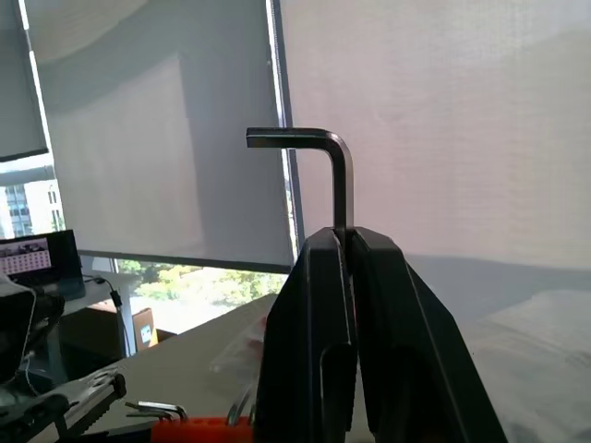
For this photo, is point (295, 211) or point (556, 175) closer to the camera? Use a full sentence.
In this photo, of point (295, 211) and point (556, 175), the one closer to the camera is point (556, 175).
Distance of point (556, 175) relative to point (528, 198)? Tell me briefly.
Going straight from point (528, 198) to point (556, 175) covers 5.4 cm.
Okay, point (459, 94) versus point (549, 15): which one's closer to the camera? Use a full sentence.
Of point (549, 15) and point (459, 94), the one nearer the lens is point (549, 15).
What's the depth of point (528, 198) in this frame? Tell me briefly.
Point (528, 198) sits 63.1 cm from the camera.
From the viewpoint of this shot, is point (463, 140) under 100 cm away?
Yep
